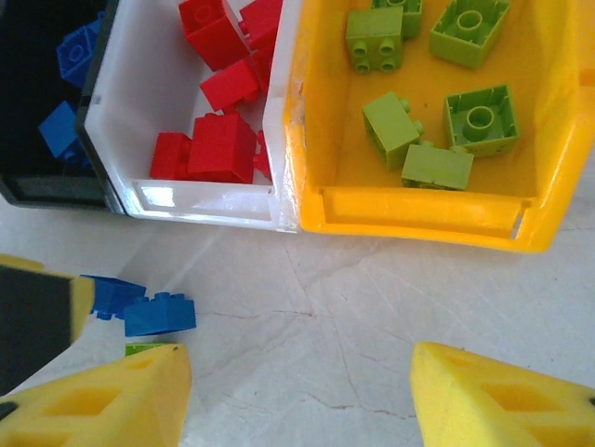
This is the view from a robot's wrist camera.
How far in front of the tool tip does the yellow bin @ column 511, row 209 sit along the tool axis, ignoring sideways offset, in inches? 3.1
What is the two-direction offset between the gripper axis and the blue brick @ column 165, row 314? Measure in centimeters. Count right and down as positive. [-7.8, 7.2]
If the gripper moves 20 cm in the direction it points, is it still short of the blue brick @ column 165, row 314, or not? no
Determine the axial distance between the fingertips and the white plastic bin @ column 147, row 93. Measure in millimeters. 179
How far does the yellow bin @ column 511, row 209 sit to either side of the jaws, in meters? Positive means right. 0.095
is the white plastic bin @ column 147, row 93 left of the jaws yes
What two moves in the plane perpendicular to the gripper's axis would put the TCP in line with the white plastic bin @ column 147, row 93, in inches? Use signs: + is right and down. [-3.8, -1.8]
